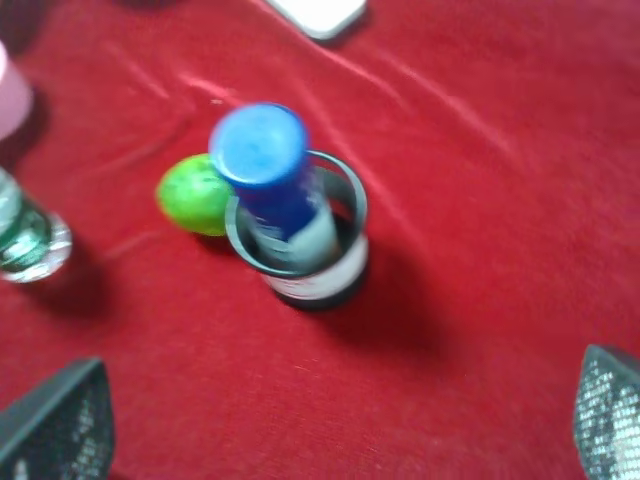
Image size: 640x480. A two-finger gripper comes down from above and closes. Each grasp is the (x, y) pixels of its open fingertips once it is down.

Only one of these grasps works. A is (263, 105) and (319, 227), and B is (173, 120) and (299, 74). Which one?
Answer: A

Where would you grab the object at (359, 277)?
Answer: [[206, 224], [340, 136]]

